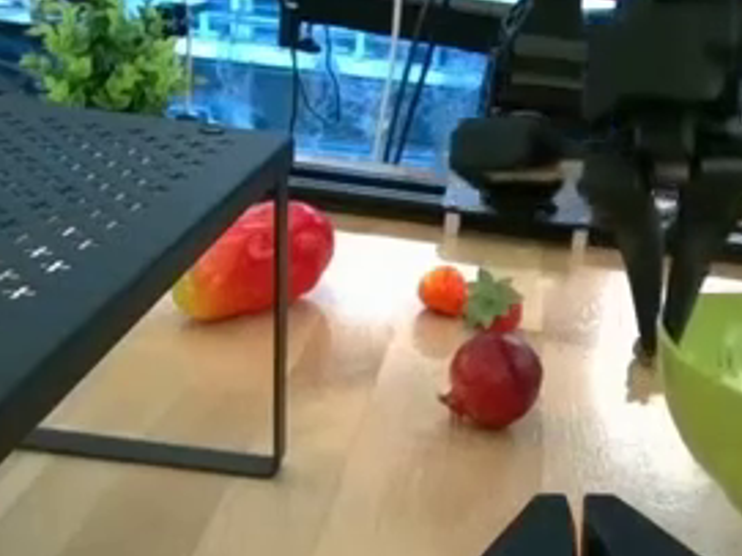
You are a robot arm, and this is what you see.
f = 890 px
Q1. From this photo, how wide is the red fruit located at 494,371? No need to be exact.
A1. 46 mm.

